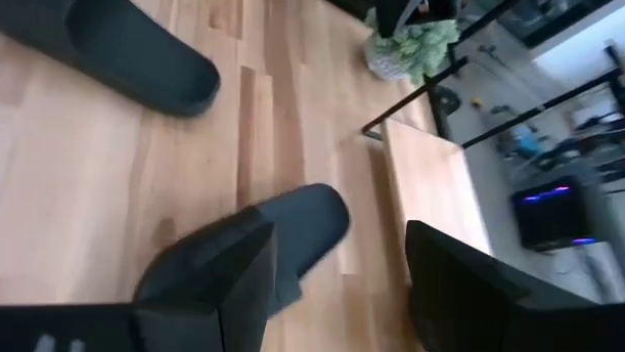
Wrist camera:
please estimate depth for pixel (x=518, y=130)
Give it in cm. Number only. 311.9
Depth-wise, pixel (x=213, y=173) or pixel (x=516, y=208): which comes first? pixel (x=213, y=173)
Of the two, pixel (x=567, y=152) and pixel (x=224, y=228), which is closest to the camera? pixel (x=224, y=228)
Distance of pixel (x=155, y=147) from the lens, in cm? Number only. 31.1
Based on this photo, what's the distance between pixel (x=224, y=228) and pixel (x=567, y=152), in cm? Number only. 368.1
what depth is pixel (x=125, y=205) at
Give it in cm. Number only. 27.2
